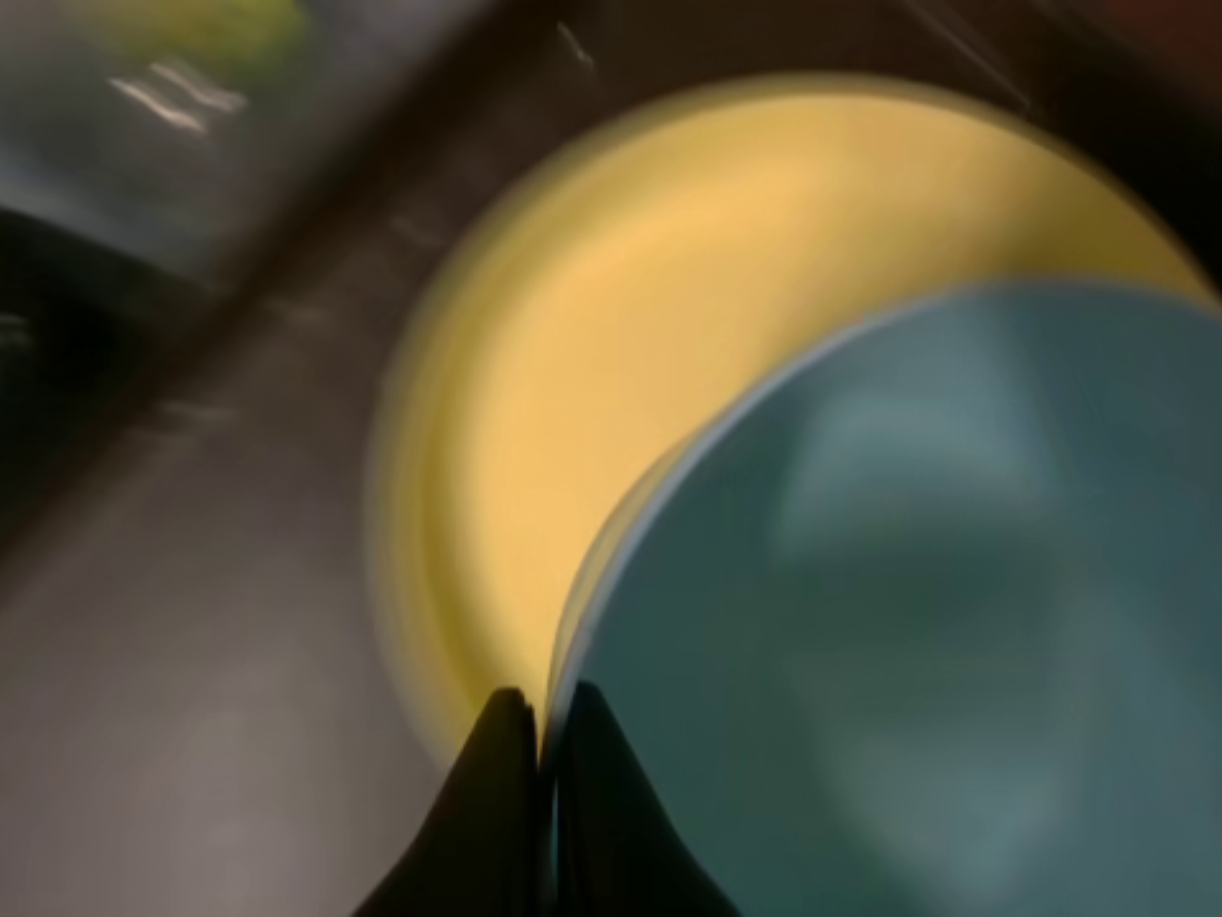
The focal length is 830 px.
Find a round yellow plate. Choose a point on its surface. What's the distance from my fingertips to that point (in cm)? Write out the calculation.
Where the fingertips would meet: at (528, 758), depth ≈ 9.5 cm
Round yellow plate: at (782, 202), depth ≈ 20.2 cm
Forward = object depth − fingertip depth = 20.2 − 9.5 = 10.7 cm
Right of the fingertips ≈ 6.2 cm
Down from the fingertips ≈ -9.7 cm
Straight-line distance = √(forward² + right² + down²) = √(10.7² + 6.2² + (-9.7)²) = 15.7 cm
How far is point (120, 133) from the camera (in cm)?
20.6
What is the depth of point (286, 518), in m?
0.215
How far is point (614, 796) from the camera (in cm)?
6.8
